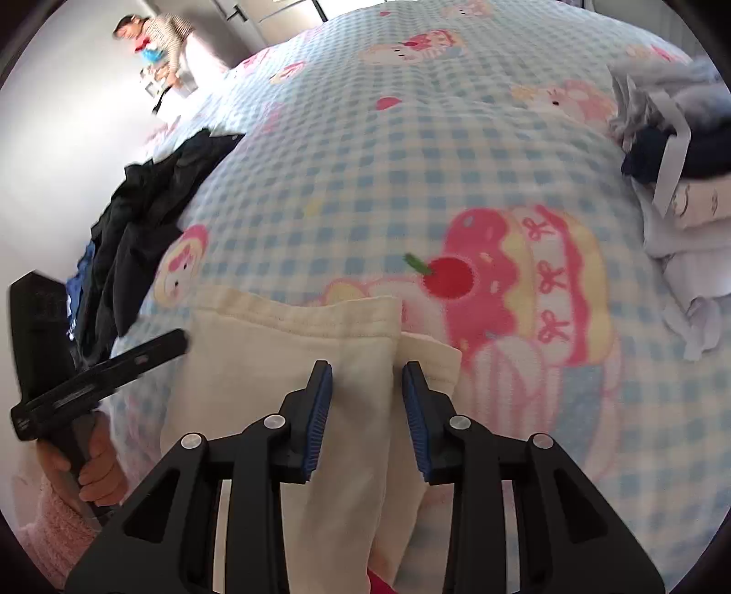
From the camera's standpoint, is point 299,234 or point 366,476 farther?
point 299,234

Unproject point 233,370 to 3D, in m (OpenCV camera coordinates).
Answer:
(-0.076, 0.041, 0.145)

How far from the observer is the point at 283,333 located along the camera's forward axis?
144 millimetres

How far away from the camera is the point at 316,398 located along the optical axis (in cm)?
9.1

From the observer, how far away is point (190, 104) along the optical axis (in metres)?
0.845

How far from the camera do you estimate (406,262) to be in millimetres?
188

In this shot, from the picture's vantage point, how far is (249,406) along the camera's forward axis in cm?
13.4

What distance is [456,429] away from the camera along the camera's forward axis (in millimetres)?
72

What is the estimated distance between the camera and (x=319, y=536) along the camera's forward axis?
9.8 cm

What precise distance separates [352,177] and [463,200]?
4.15 inches

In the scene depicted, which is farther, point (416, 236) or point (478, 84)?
point (478, 84)

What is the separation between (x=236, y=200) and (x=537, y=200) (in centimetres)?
32.5

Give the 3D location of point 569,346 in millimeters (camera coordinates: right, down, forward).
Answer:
(115, 27, 125)

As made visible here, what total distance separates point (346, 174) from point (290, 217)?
68 millimetres

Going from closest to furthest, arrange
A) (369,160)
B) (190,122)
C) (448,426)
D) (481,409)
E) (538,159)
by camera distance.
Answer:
(448,426) → (481,409) → (538,159) → (369,160) → (190,122)

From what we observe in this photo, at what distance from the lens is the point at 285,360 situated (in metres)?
0.137

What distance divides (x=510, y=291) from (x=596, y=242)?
0.081 m

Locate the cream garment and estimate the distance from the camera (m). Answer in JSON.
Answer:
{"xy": [255, 369], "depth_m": 0.140}
